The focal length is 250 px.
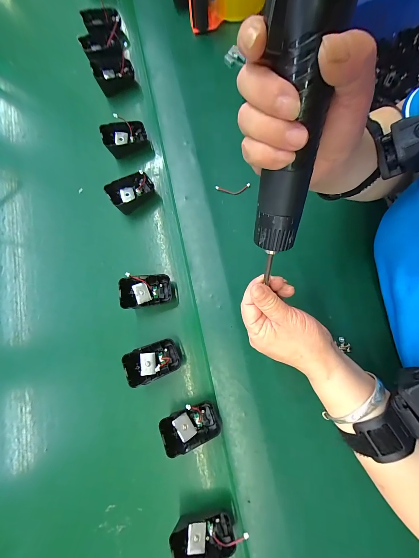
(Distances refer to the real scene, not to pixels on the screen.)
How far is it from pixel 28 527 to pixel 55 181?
56.0 cm

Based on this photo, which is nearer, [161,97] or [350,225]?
[350,225]

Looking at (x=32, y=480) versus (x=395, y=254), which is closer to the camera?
(x=395, y=254)

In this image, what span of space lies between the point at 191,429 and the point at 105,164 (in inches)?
17.00

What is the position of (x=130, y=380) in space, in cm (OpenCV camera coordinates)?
(-9.9, 12.8, 31.9)

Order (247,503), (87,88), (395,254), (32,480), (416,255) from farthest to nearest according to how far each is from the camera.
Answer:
(87,88)
(32,480)
(247,503)
(395,254)
(416,255)

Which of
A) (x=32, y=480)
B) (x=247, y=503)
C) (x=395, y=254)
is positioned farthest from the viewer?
(x=32, y=480)

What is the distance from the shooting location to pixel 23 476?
39.8 cm

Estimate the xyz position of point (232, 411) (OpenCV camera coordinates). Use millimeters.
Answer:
(30, 170, 323)

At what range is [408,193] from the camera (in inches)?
9.70

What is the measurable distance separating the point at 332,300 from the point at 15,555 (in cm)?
59.6

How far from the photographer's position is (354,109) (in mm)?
150

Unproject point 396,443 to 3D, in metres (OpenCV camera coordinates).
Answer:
(0.155, 0.137, 0.209)

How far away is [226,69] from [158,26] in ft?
0.55

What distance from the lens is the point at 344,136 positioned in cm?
16.5

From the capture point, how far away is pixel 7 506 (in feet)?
1.26

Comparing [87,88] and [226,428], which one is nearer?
[226,428]

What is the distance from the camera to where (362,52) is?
0.12 meters

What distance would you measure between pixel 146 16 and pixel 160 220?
42.4 cm

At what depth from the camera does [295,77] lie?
0.14 metres

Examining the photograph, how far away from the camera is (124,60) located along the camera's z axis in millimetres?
438

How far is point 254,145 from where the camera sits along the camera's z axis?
0.16 meters

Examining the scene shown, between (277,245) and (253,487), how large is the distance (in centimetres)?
29.6
